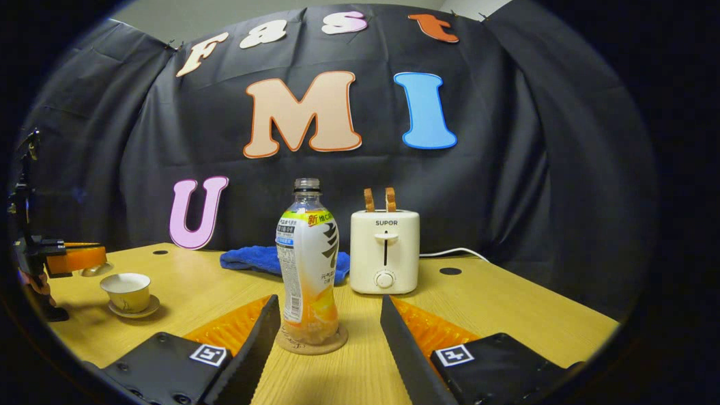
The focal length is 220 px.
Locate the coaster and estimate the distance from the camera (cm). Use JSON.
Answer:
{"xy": [306, 349], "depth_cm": 19.4}

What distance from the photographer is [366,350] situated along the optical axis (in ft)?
0.684

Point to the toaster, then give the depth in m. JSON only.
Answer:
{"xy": [385, 253], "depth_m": 0.367}

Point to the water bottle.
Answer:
(307, 263)

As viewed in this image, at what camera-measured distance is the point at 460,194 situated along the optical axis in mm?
604

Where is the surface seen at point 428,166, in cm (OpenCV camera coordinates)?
(20.3, -11.8, 61.9)

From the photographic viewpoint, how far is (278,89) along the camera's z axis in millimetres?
656

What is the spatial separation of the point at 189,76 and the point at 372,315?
137.9 cm

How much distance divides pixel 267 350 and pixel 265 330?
14mm

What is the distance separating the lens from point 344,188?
0.649 meters

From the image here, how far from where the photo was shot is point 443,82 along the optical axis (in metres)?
0.599

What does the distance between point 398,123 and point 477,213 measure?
0.388 m

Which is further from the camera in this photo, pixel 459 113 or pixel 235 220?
pixel 235 220

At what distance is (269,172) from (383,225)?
1.563ft

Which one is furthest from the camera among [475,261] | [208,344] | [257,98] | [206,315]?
[257,98]

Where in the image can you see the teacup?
[127, 291]

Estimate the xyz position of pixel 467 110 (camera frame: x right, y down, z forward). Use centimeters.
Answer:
(35.3, -33.0, 58.9)

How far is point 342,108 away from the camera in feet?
2.094

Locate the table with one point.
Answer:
(512, 311)

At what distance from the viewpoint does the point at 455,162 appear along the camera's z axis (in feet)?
1.978

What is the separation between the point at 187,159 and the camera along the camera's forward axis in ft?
2.246

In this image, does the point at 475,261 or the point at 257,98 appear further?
the point at 257,98
